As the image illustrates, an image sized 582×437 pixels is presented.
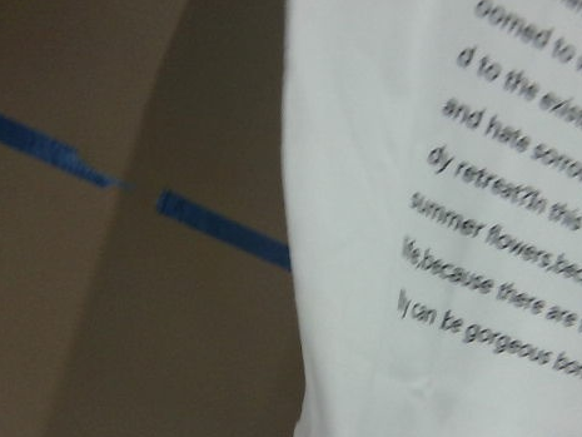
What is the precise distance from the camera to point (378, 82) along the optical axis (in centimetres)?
22.8

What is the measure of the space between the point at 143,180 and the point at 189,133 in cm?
2.8

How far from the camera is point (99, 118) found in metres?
0.241

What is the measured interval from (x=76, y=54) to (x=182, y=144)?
0.054m

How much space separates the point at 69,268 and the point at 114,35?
0.097m

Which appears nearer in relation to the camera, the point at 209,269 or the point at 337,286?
the point at 337,286

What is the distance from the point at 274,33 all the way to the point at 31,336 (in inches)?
6.43

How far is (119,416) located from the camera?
0.254 m

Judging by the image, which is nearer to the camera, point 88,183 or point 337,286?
point 337,286

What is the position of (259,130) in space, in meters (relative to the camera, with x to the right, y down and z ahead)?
(-0.013, -0.038, 0.253)

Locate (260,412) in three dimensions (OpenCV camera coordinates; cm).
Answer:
(-1.4, 9.0, 26.6)

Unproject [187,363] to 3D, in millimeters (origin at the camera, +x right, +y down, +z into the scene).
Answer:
(-46, 65, 257)

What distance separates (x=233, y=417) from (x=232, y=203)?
0.098 metres

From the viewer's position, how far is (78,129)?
0.786 ft

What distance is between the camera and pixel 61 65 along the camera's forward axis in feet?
0.774

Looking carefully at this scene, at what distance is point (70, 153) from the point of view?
0.239 meters

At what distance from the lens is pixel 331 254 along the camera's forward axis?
212 millimetres

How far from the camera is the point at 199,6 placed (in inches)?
9.61

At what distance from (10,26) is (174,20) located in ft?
0.206

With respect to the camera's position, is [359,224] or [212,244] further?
[212,244]

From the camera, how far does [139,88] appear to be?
0.243m
